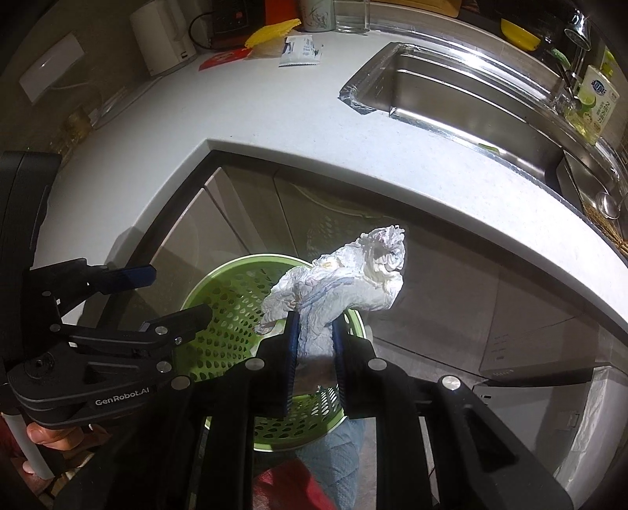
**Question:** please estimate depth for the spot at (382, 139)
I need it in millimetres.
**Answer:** Roughly 199 millimetres from the viewpoint.

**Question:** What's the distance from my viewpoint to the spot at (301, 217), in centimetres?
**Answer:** 32.1 centimetres or so.

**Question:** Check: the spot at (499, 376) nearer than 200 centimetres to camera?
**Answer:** Yes.

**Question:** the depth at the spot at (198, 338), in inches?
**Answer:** Maybe 13.3 inches.

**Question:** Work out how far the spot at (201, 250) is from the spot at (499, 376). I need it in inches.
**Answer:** That's roughly 42.3 inches.

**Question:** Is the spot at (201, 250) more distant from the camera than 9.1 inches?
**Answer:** Yes.

